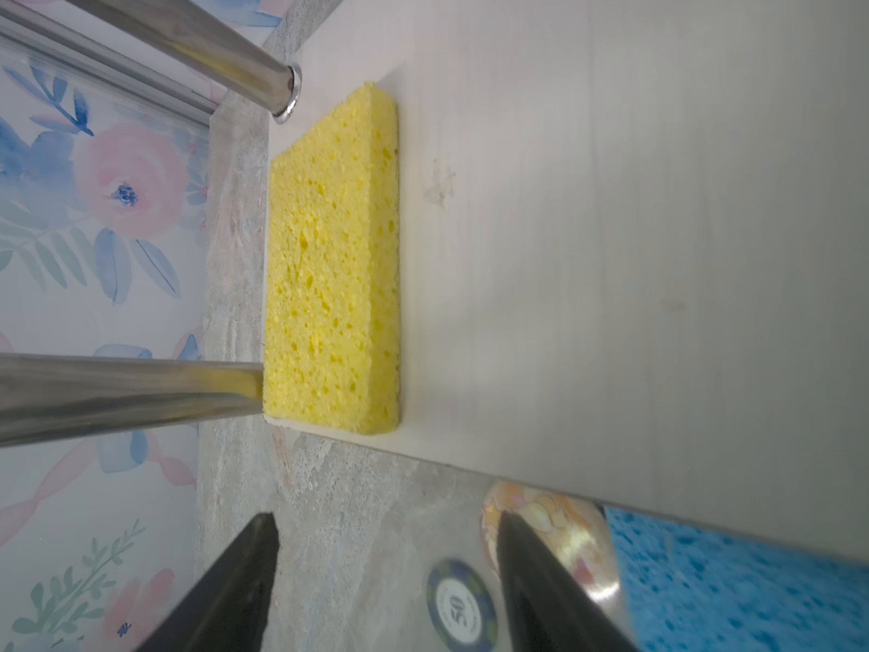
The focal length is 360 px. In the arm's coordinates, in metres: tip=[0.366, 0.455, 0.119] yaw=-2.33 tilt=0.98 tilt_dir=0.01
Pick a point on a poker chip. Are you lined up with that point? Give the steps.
Poker chip: at (462, 609)
Going straight down, the gripper lands at: (452, 508)
Gap right in the image ≈ -0.043 m (measured in the arm's xy plane; from this camera angle, the point appears right of the landing spot)
Gap up in the image ≈ -0.065 m
Image right, in the arm's axes = (cos(yaw), sin(yaw)) = (cos(-2.33), sin(-2.33)) = (-0.688, -0.725)
Image up, in the arm's axes = (-sin(yaw), cos(yaw)) = (0.725, -0.688)
Move = gap right * image right + gap up * image up = -0.043 * (-0.688, -0.725) + (-0.065) * (0.725, -0.688) = (-0.018, 0.076) m
New position = tip + move = (0.366, 0.455) + (-0.018, 0.076) = (0.348, 0.531) m
Length of the move = sqrt((-0.018)^2 + 0.076^2) = 0.078 m
Lined up (within 0.02 m)? 0.078 >= 0.02, so no
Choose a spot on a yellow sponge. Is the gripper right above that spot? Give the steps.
Yellow sponge: at (332, 306)
Going straight down, the gripper lands at: (452, 508)
Gap right in the image ≈ -0.041 m
Gap up in the image ≈ 0.065 m
Image right, in the arm's axes = (cos(yaw), sin(yaw)) = (cos(-2.33), sin(-2.33)) = (-0.688, -0.725)
Image up, in the arm's axes = (-sin(yaw), cos(yaw)) = (0.725, -0.688)
Move = gap right * image right + gap up * image up = -0.041 * (-0.688, -0.725) + 0.065 * (0.725, -0.688) = (0.075, -0.015) m
New position = tip + move = (0.366, 0.455) + (0.075, -0.015) = (0.441, 0.440) m
Length of the move = sqrt(0.075^2 + (-0.015)^2) = 0.076 m
Lined up (within 0.02 m)? 0.076 >= 0.02, so no
